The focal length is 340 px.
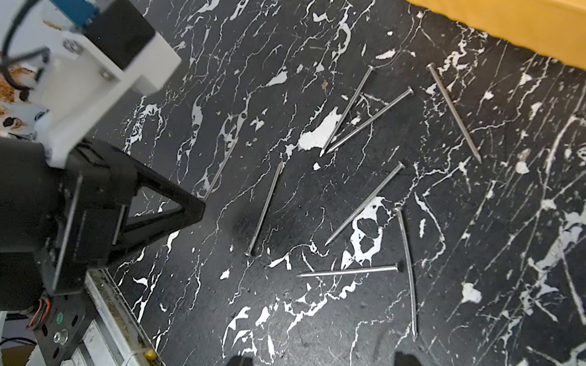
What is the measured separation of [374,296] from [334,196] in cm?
7.1

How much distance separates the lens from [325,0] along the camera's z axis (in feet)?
1.00

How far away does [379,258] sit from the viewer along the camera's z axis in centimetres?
21.7

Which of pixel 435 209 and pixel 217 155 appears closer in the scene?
pixel 435 209

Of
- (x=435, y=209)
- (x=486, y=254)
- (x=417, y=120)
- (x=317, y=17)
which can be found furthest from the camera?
(x=317, y=17)

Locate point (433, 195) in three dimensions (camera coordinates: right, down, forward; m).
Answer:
(0.090, 0.007, 0.208)

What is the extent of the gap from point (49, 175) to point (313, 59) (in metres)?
0.20

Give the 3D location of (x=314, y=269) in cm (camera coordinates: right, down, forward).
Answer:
(1.6, 5.7, 24.0)

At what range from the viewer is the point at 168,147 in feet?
1.21

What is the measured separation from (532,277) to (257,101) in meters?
0.25

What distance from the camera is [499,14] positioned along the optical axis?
179 millimetres

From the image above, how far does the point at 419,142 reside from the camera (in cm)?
22.2

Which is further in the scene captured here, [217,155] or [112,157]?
[217,155]

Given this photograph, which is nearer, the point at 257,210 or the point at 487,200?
the point at 487,200

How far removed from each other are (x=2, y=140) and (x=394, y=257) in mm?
230

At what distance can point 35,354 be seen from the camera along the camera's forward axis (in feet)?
1.28

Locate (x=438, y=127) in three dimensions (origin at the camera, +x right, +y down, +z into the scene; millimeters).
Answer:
(98, -34, 217)

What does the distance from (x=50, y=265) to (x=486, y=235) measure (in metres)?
0.25

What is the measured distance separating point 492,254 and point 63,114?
0.837 feet

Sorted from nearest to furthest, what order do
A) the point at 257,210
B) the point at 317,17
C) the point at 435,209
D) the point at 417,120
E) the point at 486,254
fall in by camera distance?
1. the point at 486,254
2. the point at 435,209
3. the point at 417,120
4. the point at 257,210
5. the point at 317,17

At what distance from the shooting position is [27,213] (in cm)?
20.0

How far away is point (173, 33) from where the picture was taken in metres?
0.43

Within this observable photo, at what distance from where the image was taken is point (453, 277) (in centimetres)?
19.0
